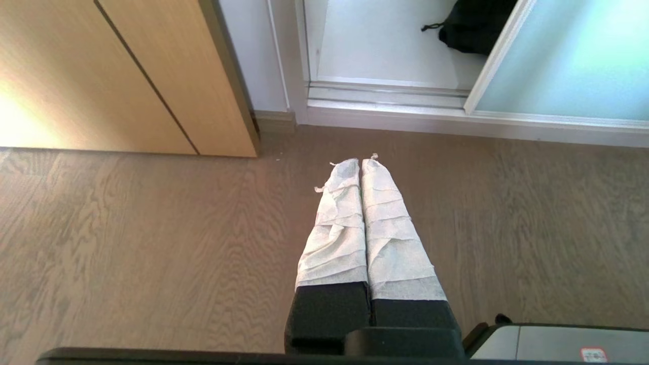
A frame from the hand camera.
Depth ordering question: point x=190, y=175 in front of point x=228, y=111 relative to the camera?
No
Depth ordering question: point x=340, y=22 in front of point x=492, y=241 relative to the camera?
No
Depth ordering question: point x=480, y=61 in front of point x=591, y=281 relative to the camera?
No
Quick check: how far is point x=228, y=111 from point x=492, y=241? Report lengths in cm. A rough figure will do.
Point x=228, y=111 and point x=492, y=241 sit about 67 centimeters from each other.
